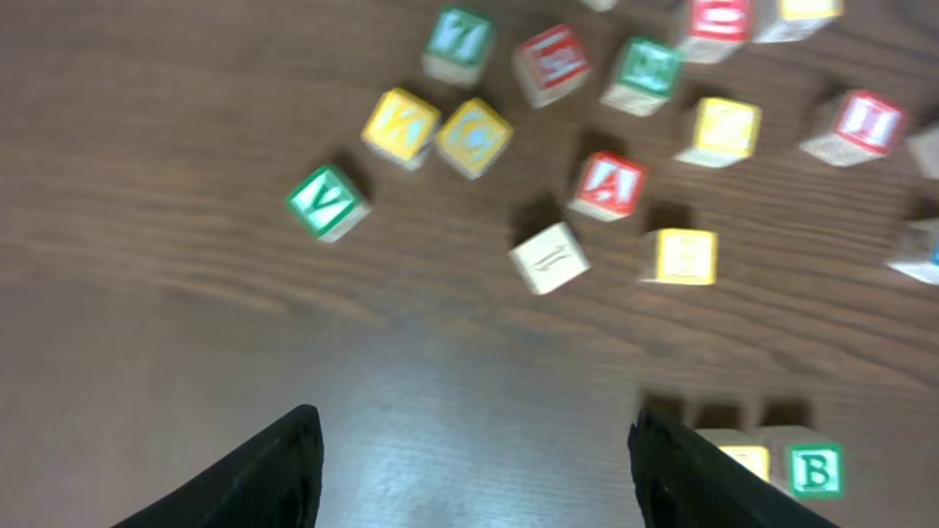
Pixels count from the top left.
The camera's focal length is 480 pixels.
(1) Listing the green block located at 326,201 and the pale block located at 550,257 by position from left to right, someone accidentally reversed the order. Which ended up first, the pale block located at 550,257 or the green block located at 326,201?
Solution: the pale block
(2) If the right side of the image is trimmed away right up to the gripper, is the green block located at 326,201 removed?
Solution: no
